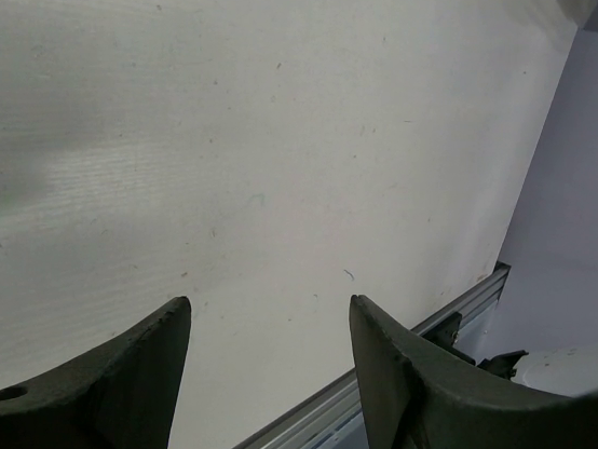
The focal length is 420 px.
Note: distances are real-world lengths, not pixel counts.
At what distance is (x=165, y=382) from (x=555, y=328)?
0.819 m

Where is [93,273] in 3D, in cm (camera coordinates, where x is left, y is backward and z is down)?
(10.3, -20.7, 2.4)

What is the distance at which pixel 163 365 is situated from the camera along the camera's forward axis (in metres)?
0.111

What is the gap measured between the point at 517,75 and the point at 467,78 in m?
0.130

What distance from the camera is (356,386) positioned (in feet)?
1.597

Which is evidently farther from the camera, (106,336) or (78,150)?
(106,336)

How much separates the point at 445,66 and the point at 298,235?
20.6 cm

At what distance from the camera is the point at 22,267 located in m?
0.182

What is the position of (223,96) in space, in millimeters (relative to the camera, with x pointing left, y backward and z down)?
(40, -224, -68)

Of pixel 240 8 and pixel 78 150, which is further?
pixel 240 8

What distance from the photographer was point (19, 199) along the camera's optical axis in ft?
0.564

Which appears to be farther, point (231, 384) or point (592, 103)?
point (592, 103)

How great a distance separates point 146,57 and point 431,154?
300 mm

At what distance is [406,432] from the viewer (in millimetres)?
81

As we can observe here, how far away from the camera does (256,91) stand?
0.238 meters

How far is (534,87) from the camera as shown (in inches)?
21.73

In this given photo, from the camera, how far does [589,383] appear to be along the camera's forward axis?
0.431 metres

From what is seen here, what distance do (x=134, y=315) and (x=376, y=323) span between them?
168mm

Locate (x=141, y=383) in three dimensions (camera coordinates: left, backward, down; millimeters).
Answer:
(36, -95, 36)

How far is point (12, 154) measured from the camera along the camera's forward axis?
0.165m

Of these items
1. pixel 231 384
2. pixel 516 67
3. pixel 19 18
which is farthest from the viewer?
pixel 516 67

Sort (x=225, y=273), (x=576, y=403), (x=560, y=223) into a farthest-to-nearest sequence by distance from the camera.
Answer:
(x=560, y=223), (x=225, y=273), (x=576, y=403)

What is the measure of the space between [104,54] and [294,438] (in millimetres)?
385
